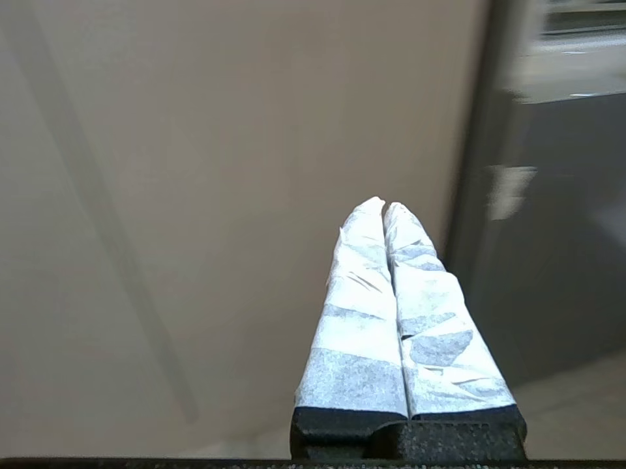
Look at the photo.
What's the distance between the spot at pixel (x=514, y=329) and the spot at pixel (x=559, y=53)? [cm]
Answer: 53.5 centimetres.
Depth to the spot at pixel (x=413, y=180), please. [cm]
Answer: 66.0 centimetres.
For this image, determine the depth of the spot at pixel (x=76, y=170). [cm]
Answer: 45.6 centimetres.
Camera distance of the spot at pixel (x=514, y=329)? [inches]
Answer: 32.4 inches.
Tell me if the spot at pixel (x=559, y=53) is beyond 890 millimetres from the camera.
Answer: No.
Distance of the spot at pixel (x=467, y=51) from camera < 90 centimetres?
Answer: Yes.
